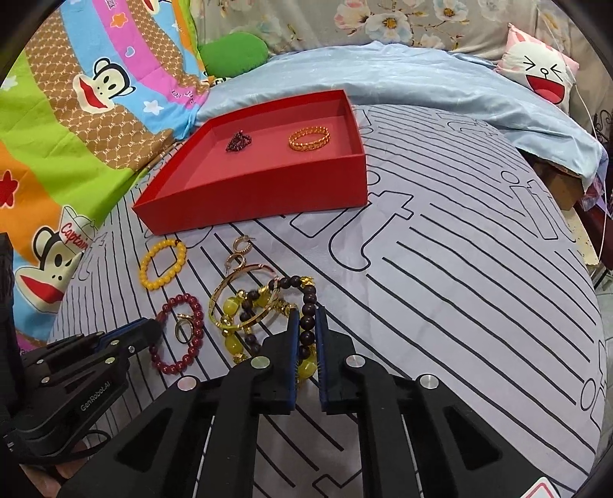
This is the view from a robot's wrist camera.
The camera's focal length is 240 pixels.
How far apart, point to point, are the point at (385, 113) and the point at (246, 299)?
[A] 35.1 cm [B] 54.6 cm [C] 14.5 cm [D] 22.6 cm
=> A
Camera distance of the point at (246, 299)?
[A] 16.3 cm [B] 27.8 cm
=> A
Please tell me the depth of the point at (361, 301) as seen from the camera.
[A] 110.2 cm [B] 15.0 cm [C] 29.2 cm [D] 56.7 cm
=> B
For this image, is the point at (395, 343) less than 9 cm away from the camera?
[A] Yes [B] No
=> B
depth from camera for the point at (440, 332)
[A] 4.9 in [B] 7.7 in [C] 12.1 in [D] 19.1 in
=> A
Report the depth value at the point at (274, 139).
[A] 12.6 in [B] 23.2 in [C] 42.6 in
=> A
